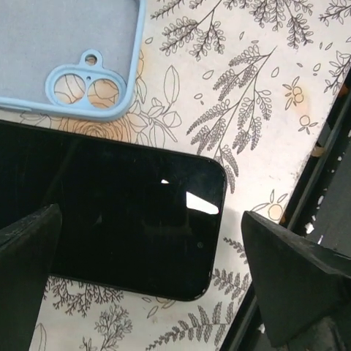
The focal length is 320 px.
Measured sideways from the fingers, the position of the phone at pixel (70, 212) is 4.0 cm left.
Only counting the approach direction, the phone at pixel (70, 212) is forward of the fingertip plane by 0.7 cm.
